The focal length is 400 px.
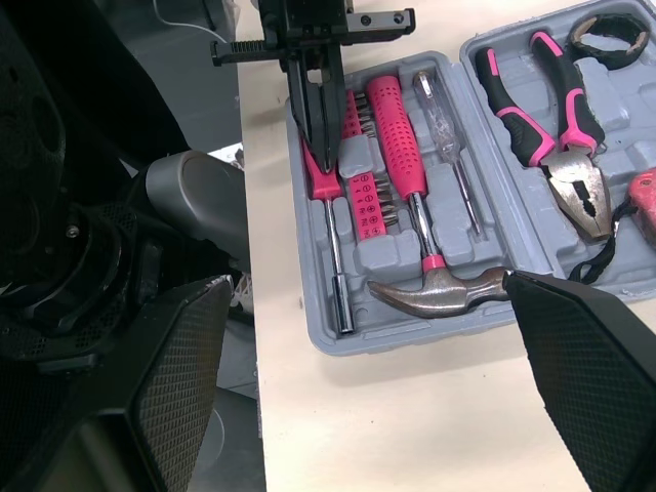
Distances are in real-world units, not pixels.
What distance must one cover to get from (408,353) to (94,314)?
0.675 feet

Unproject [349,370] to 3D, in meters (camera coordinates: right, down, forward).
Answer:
(0.010, 0.065, 0.210)

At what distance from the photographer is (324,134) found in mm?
247

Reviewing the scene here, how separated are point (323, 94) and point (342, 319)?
13.3cm

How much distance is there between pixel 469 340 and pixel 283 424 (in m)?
0.10

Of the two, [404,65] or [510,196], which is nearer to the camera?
[510,196]

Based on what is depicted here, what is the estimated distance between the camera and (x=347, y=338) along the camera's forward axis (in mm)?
208

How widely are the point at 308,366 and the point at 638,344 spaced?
0.17m

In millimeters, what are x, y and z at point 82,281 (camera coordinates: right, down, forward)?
(-157, 22, 252)

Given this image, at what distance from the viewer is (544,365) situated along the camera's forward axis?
0.278ft

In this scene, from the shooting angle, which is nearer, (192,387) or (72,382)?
(192,387)

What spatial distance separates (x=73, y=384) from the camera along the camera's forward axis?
295mm

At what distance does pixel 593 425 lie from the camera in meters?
0.07

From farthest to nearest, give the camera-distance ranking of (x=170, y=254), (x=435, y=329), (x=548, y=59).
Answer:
(x=170, y=254) > (x=548, y=59) > (x=435, y=329)

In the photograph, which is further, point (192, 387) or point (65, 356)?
point (65, 356)

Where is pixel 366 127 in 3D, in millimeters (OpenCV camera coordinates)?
(24, -80, 272)

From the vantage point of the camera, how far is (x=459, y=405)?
19.1cm

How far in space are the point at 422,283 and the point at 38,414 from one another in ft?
0.91

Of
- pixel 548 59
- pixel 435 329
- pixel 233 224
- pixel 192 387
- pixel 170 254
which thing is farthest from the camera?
pixel 233 224

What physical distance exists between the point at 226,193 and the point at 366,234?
0.24 metres

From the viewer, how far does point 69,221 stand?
24.2cm

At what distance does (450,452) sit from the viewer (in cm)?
18.4

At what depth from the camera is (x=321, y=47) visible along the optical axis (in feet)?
0.78
